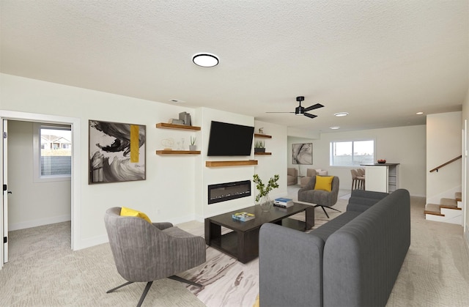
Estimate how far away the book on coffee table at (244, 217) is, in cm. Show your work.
Edge pixels: (231, 216), (255, 216)
True span ≈ 33.6 cm
Apparent span = 255 − 231 = 24 px
Focal length ≈ 220 px
Depth = focal length × true span / apparent span = 220 × 33.6 / 24 = 308.0 cm
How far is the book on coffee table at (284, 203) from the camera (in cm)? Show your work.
Edge pixels: (273, 200), (293, 203)
True span ≈ 36.3 cm
Apparent span = √((293 − 273)² + (203 − 200)²) = 20 px
Depth = focal length × true span / apparent span = 220 × 36.3 / 20 = 399.3 cm
